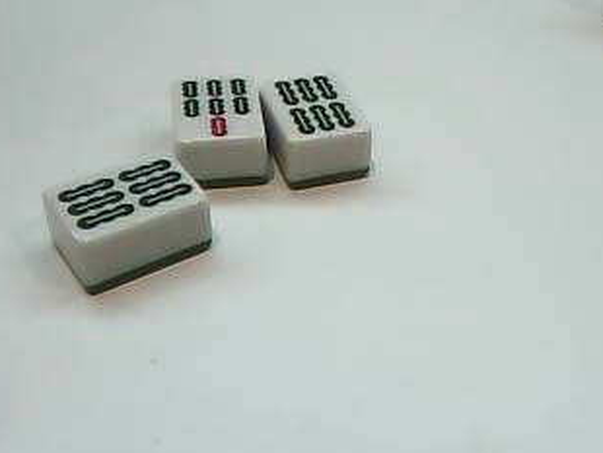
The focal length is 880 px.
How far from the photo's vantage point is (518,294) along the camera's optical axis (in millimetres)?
285

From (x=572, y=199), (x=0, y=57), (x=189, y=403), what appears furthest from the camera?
(x=0, y=57)

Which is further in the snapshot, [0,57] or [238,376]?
[0,57]

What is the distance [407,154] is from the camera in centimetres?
34.6

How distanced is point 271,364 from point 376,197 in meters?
0.087

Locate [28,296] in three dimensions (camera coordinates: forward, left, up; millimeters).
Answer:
(286, 84, -21)

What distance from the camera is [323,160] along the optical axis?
323 mm

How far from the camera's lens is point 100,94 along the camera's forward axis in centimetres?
37.6

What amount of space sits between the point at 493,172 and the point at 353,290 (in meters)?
0.087

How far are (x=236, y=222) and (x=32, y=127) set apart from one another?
10.0 centimetres

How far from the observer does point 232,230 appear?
1.017 feet

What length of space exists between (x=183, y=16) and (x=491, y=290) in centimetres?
22.4

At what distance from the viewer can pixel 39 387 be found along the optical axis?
0.259 meters

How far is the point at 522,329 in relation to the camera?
0.899 feet

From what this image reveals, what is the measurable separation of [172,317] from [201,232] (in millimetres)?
32

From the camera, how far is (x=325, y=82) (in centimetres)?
34.4

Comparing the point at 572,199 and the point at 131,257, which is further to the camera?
the point at 572,199

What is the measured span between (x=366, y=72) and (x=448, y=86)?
37mm

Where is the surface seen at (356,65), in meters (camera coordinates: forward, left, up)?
(0.398, -0.025, 0.073)

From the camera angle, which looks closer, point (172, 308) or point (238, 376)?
point (238, 376)

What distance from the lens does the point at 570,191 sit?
0.328m

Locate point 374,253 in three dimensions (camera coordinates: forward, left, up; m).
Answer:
(0.301, -0.025, -0.009)

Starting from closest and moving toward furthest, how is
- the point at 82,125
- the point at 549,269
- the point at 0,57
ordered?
1. the point at 549,269
2. the point at 82,125
3. the point at 0,57
